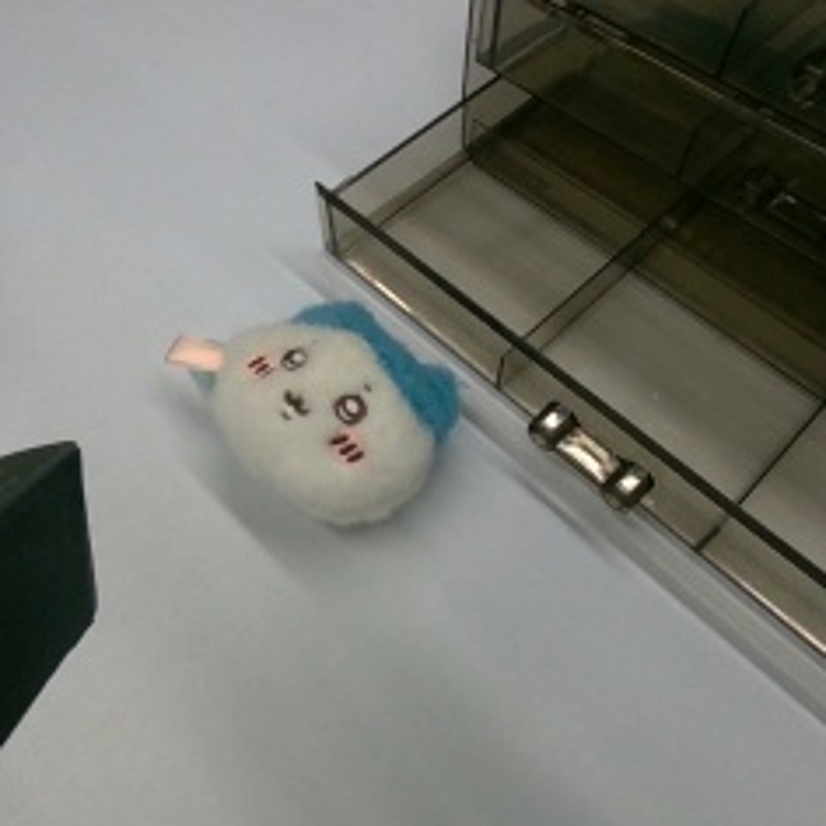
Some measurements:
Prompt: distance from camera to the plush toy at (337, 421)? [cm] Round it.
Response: 19 centimeters

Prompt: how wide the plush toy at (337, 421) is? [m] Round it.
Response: 0.06 meters

